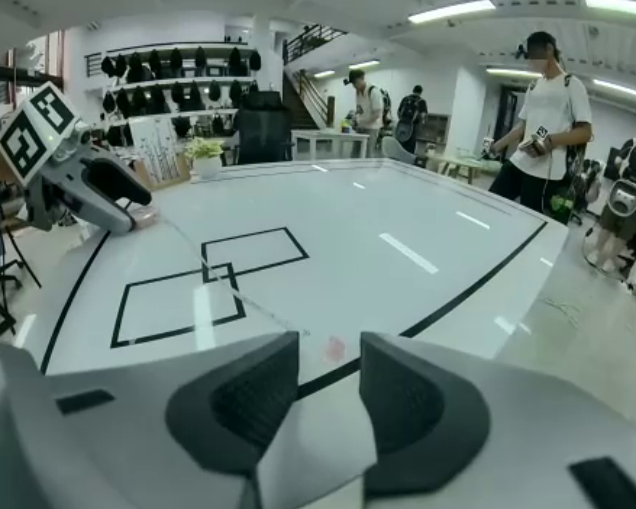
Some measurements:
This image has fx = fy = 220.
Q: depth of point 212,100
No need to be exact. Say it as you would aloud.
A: Two hundred twenty centimetres.
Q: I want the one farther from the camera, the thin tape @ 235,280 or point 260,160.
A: Point 260,160.
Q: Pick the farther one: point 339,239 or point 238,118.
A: Point 238,118.
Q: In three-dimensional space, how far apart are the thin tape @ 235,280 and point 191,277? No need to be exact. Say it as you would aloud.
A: Four centimetres.
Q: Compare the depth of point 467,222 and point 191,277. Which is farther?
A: Point 467,222.
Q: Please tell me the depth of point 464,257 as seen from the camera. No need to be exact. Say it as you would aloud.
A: Twenty-two centimetres.
